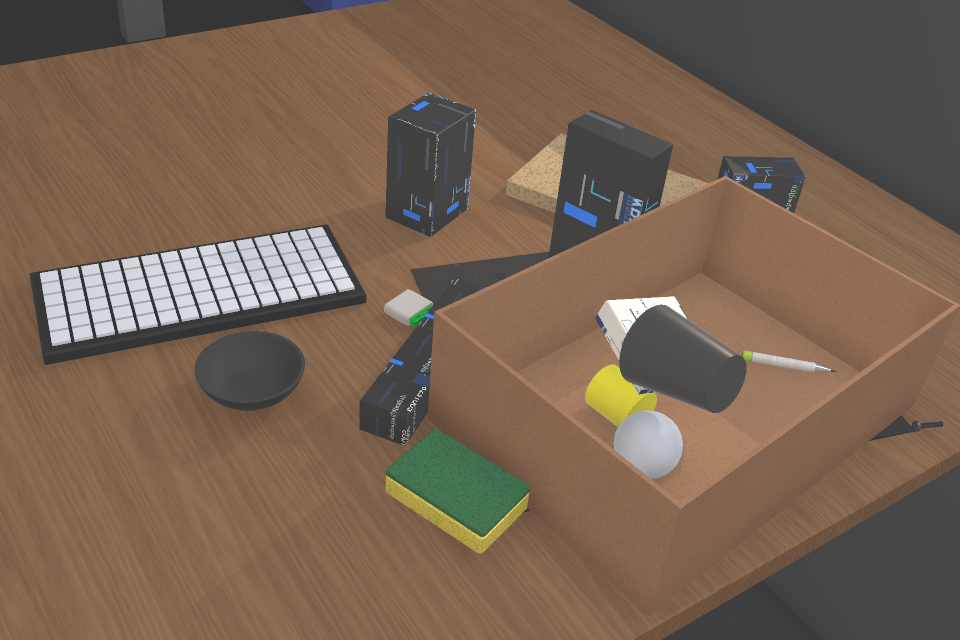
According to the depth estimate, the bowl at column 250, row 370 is 931 mm from the camera.
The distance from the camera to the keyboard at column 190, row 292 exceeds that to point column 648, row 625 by 235 mm.
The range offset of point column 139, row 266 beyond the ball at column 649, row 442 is 188 mm.
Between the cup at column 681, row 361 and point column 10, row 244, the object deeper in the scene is point column 10, row 244.
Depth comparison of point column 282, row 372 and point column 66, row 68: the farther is point column 66, row 68.
